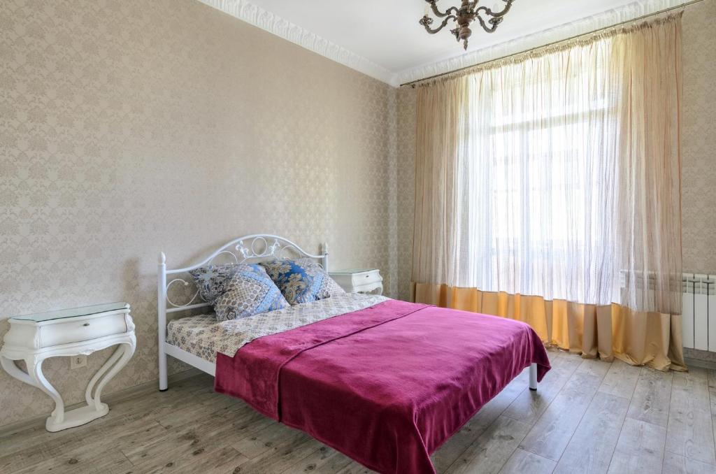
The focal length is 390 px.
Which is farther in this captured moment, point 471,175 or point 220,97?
point 471,175

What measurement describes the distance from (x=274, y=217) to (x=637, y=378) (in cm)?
326

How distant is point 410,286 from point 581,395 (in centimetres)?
240

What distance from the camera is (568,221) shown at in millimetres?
3660

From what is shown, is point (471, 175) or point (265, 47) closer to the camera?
point (265, 47)

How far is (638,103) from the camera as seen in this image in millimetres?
3285

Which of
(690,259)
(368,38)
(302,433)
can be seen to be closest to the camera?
(302,433)

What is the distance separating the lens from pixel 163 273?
2826 mm

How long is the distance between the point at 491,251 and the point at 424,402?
9.21 feet

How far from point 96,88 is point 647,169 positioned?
418cm

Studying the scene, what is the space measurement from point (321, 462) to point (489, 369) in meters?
1.01

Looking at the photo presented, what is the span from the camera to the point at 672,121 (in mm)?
3176

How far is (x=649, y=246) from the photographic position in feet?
10.6

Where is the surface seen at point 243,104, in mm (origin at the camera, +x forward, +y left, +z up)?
(3414, 991, 1149)

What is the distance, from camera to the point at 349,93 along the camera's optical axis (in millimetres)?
4418

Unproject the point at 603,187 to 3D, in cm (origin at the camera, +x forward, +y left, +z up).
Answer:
(343, -214, 43)

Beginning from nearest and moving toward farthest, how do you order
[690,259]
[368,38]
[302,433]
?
[302,433] → [690,259] → [368,38]

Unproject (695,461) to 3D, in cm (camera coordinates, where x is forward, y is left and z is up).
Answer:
(199, -170, -113)

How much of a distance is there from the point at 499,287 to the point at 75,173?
377cm

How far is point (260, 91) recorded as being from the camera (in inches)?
139

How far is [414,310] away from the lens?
312cm

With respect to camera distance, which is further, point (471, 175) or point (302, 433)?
point (471, 175)

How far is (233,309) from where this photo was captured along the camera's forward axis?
2.81 m
